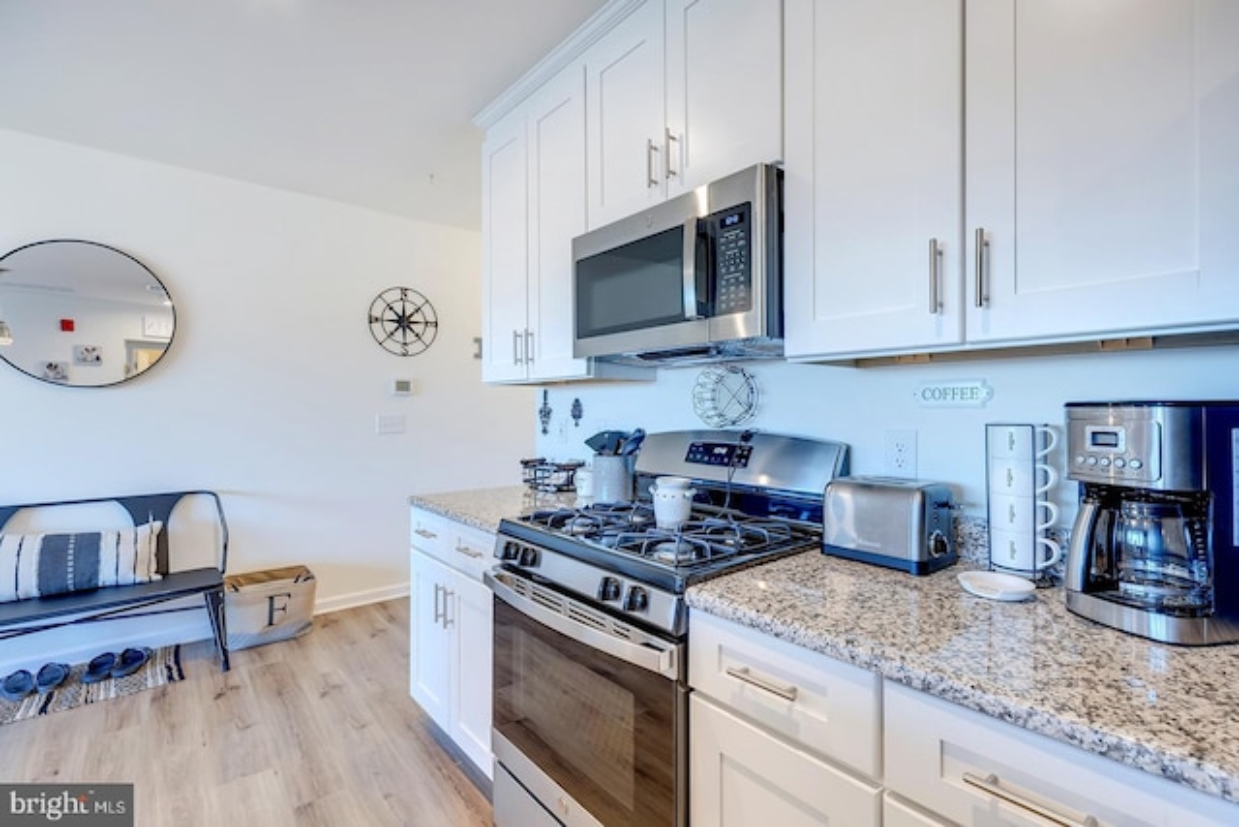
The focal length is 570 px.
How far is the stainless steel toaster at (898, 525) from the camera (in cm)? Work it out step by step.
Edge pixels: (822, 528), (956, 527)
Real size ≈ 29.2 cm
Apparent size = √((956 − 822)² + (528 − 527)²) = 134 px
Distance from the camera = focal length × real size ÷ apparent size = 570 × 29.2 ÷ 134 = 124.2 cm
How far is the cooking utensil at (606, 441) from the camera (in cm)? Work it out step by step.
Edge pixels: (585, 440), (626, 439)
Real size ≈ 15.2 cm
Apparent size = √((626 − 585)² + (440 − 439)²) = 41 px
Distance from the camera = focal length × real size ÷ apparent size = 570 × 15.2 ÷ 41 = 211.3 cm
